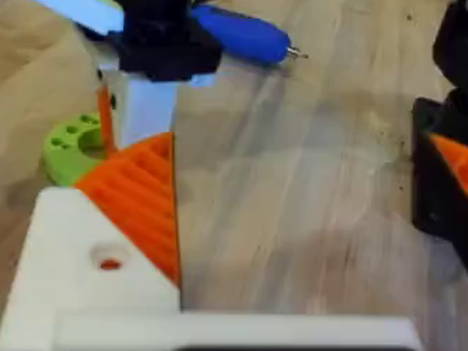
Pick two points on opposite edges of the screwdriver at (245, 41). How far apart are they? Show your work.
True size ≈ 4.4 cm
Opposite edges: (241, 57), (254, 17)
Size in pixels = √((254 - 241)² + (57 - 17)²) = 42 px
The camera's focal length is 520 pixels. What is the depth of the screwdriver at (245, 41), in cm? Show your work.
Depth = focal length · true size / size in pixels = 520 · 4.4 / 42 = 54.5 cm
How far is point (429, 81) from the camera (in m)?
0.602
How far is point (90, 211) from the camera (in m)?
0.147
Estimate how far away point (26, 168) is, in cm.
40.4
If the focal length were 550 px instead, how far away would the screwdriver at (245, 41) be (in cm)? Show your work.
Depth = focal length · true size / size in pixels = 550 · 4.4 / 42 = 57.6 cm
